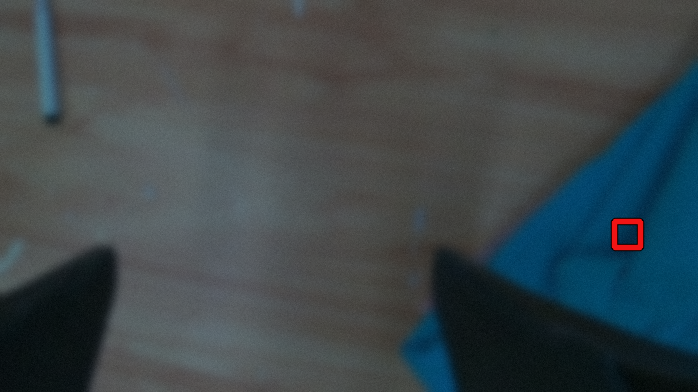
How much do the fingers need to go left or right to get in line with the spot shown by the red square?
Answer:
To be in line with the spot shown by the red square, the fingertips should slide 15.8 centimetres to the right.
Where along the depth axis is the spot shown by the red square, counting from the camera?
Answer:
The distance from the camera to the spot shown by the red square is 22.6 centimetres.
